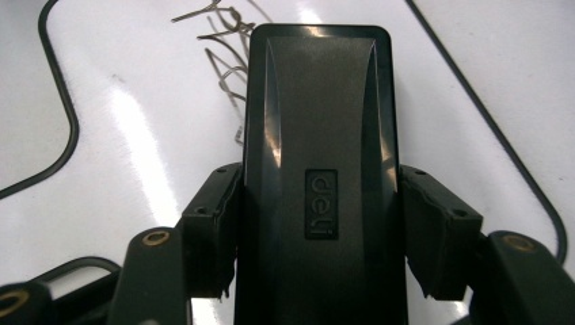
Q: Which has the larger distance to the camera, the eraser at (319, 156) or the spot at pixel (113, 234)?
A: The spot at pixel (113, 234).
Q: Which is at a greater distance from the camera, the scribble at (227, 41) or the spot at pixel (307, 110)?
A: The scribble at (227, 41).
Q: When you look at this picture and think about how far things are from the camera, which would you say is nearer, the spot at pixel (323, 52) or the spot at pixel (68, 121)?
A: The spot at pixel (323, 52).
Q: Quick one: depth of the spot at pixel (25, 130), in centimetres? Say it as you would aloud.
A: Thirteen centimetres.
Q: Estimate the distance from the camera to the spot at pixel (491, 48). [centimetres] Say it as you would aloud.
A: Fourteen centimetres.
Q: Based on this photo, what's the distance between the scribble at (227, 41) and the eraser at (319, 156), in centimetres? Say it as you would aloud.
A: Eight centimetres.
